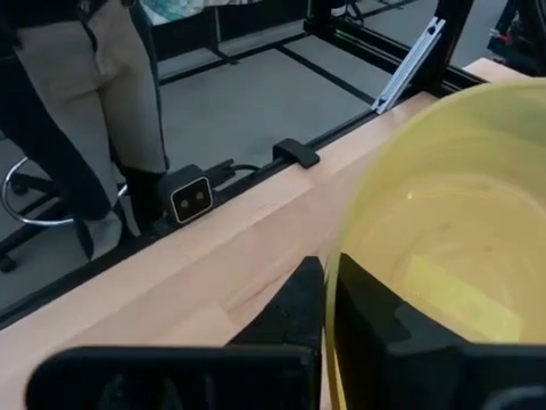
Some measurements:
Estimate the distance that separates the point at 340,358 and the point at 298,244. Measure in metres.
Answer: 0.296 m
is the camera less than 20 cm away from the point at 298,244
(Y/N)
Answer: N
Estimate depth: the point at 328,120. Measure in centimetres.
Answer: 190.2 cm
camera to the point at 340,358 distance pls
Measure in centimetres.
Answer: 8.3 cm
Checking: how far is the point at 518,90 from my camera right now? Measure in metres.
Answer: 0.109 m
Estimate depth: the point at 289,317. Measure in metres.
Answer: 0.067 m
